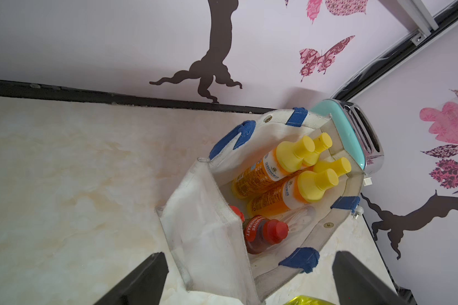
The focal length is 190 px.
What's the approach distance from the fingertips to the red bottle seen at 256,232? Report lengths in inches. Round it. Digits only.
5

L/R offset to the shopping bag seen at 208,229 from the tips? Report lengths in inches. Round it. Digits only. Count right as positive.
-2

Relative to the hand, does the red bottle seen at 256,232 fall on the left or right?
right

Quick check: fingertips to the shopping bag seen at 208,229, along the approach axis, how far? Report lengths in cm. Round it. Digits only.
10

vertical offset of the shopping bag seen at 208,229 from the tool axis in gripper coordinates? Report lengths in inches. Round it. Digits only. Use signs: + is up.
-3

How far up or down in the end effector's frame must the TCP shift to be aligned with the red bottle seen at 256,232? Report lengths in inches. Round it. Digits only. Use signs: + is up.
-5

